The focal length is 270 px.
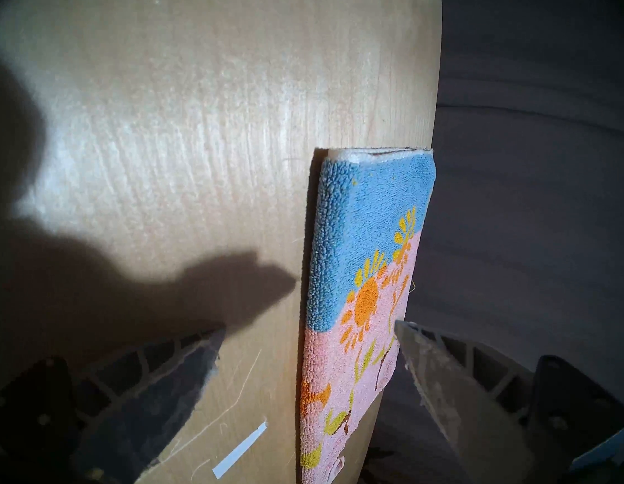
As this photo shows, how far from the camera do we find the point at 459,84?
72.4cm

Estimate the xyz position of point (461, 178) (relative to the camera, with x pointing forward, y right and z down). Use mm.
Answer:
(812, 464, -199)

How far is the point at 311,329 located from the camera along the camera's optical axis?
16.9cm

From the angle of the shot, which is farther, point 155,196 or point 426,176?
point 426,176

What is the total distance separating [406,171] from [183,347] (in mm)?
229

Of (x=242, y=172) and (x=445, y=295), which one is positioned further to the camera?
(x=445, y=295)

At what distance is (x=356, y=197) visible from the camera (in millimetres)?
163

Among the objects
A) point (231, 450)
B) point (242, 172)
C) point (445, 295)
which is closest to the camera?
point (242, 172)

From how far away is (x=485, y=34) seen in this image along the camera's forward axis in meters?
0.632

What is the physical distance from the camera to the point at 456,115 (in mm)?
763

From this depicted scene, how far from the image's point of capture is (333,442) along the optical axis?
0.928ft

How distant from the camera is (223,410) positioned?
12.9cm

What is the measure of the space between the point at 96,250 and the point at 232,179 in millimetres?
52

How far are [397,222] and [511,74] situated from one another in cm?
74.2

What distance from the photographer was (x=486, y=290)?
2.815 ft

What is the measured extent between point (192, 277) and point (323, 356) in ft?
0.374

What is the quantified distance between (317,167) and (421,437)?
4.888ft

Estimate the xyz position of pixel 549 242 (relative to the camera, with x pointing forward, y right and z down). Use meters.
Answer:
(0.715, 0.707, -0.004)

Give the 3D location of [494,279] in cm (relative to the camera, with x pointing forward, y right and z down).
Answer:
(83.6, 59.7, 12.1)

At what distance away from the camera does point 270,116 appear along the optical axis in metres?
0.111

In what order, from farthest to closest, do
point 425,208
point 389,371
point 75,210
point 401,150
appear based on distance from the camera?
point 389,371, point 425,208, point 401,150, point 75,210

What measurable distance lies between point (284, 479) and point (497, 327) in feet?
3.051

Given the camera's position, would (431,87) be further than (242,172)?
Yes
